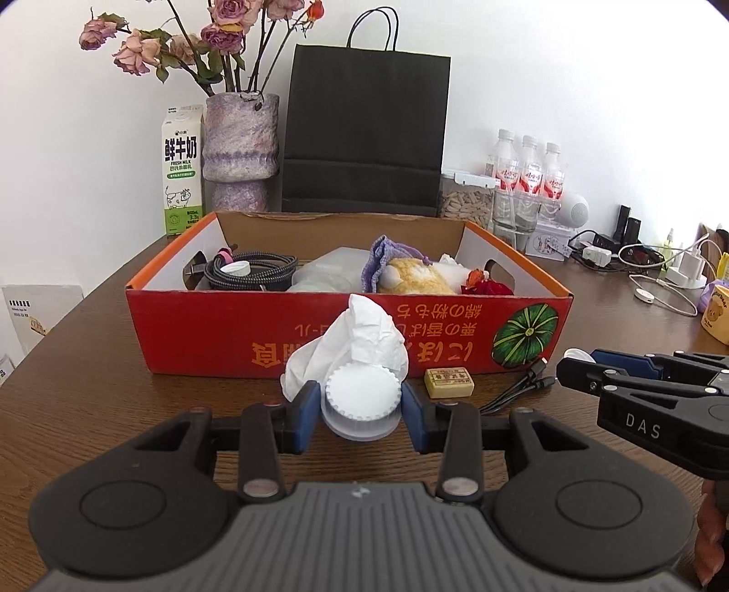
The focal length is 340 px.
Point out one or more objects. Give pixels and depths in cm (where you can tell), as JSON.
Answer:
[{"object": "coiled cable", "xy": [255, 273]}, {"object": "purple pouch", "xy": [375, 262], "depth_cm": 26.1}, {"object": "crumpled white tissue", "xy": [353, 349], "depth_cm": 16.2}, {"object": "small tan block", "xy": [449, 381], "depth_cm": 22.6}, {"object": "red cardboard box", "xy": [219, 335], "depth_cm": 20.6}, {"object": "black cable", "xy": [530, 386]}]

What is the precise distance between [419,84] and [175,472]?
56.3 cm

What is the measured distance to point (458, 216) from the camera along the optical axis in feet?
1.842

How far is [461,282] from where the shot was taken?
30.3 centimetres

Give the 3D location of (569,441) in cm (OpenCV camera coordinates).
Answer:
(5.4, 3.6, 7.2)

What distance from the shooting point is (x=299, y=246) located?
1.365 ft

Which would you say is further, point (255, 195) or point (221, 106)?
point (255, 195)

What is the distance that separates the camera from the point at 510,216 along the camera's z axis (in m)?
0.529

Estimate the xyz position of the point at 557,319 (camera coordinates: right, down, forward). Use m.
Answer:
(0.153, 0.011, 0.235)

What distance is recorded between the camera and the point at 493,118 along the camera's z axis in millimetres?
577

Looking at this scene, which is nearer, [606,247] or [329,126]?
[329,126]

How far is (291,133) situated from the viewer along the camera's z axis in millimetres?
475

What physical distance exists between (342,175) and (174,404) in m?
0.428

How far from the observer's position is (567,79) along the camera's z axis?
530mm

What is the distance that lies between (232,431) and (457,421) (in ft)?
0.213

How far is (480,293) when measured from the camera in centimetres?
28.6

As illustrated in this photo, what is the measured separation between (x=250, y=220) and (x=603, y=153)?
2.628 feet

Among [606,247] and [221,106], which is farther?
[606,247]
